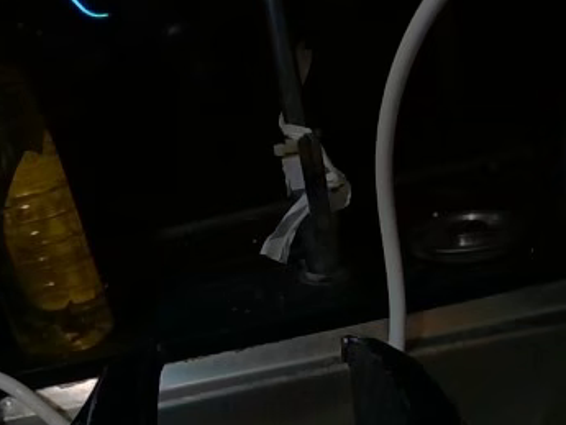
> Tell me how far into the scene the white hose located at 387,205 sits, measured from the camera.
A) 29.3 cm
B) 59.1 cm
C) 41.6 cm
C
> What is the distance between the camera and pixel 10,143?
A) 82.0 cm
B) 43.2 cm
B
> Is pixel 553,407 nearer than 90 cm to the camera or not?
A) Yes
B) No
A
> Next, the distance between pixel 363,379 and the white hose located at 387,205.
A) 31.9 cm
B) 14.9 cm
A
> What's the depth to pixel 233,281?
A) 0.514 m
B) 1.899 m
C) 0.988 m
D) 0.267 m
A
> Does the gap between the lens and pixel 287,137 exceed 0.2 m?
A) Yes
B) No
A
